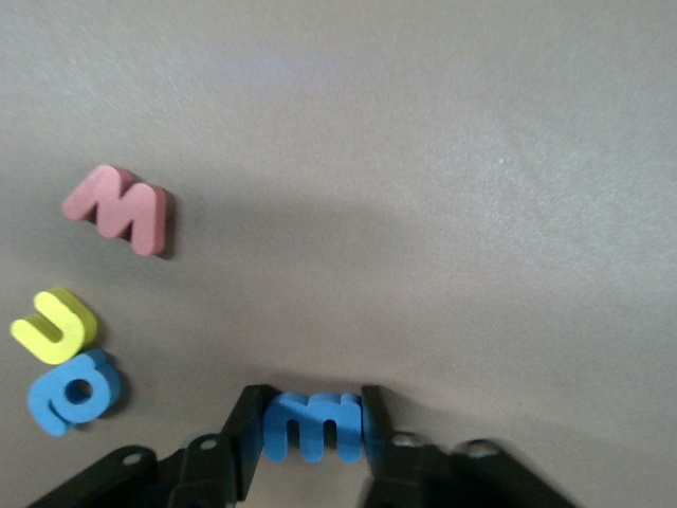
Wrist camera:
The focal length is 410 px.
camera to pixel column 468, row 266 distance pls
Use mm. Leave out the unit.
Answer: 146
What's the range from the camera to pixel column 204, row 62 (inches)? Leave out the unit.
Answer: 5.6
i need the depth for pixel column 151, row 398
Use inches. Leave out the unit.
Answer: 6.2
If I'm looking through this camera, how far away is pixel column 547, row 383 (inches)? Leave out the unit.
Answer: 5.9
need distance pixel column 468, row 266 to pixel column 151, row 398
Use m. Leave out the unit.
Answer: 0.130
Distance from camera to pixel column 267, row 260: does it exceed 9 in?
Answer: no
